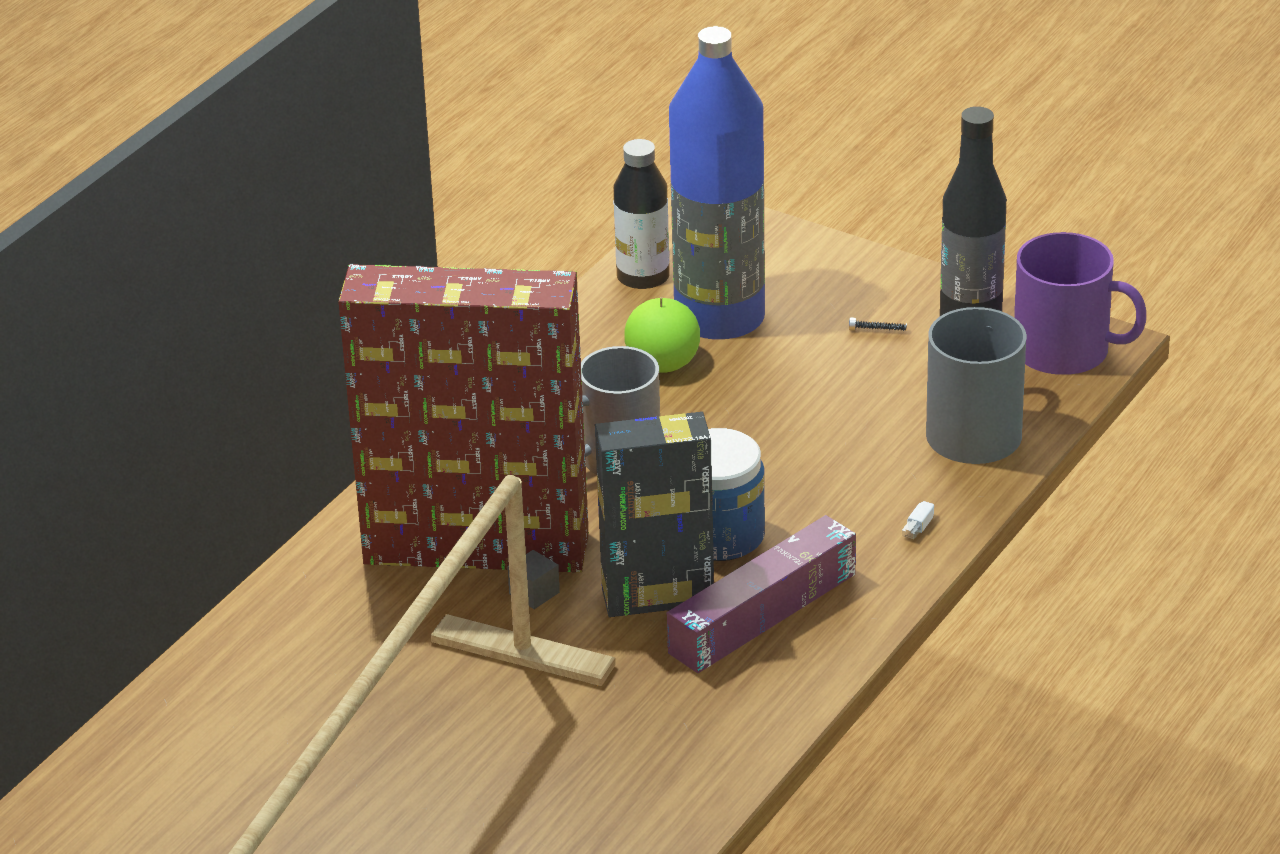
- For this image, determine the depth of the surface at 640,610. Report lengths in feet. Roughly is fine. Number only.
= 10
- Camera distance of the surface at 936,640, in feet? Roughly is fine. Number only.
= 14
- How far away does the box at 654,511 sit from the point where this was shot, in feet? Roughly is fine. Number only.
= 10
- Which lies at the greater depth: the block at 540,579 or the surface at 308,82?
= surface at 308,82
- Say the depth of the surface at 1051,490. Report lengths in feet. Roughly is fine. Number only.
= 11
